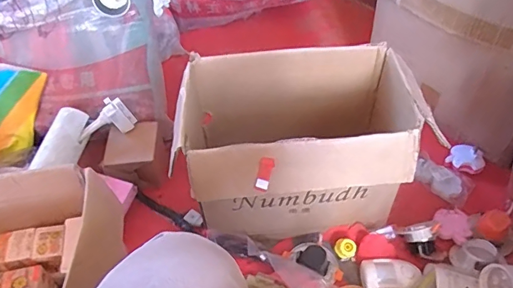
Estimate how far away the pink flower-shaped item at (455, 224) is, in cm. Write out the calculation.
Endpoints: (433, 219), (468, 219)
Physical size ≈ 7.0 cm
Size in pixels = 468 − 433 = 35 px
Focal length ≈ 440 px
Distance from the camera = focal length × physical size ÷ size in pixels = 440 × 7.0 ÷ 35 = 88.0 cm
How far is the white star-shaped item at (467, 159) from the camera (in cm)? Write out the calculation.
Endpoints: (444, 161), (485, 161)
Physical size ≈ 9.0 cm
Size in pixels = 485 − 444 = 41 px
Distance from the camera = focal length × physical size ÷ size in pixels = 440 × 9.0 ÷ 41 = 96.6 cm
